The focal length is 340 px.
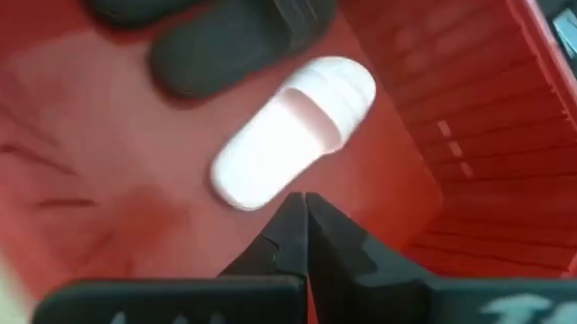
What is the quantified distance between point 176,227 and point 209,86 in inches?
6.02

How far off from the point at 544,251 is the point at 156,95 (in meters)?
0.423

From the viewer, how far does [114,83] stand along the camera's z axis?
34.2 centimetres

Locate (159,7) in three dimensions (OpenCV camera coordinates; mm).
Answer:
(-133, -158, 336)

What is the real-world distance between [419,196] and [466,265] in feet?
0.433

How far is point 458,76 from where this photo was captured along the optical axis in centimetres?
39.1

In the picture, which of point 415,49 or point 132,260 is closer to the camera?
point 132,260

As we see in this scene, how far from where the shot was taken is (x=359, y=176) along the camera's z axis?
0.455 metres

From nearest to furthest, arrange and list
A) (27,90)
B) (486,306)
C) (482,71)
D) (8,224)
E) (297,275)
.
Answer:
(486,306) → (297,275) → (8,224) → (27,90) → (482,71)

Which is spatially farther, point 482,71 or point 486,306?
point 482,71

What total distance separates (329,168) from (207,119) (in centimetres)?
16.6

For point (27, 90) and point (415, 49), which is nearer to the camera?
point (27, 90)

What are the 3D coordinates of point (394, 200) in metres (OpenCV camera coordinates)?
(0.145, 0.053, 0.471)

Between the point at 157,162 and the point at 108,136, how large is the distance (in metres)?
0.055

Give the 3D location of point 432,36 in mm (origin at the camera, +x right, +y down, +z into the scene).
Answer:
(165, -144, 388)

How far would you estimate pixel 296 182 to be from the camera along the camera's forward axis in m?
0.413

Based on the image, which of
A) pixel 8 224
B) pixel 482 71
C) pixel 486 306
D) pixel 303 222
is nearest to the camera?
pixel 486 306

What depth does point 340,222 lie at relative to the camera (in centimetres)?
8.1

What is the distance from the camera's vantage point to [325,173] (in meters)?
0.434

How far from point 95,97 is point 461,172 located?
18.03 inches

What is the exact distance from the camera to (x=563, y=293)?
0.114 ft

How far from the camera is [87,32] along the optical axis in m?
0.335

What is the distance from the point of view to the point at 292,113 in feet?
1.266
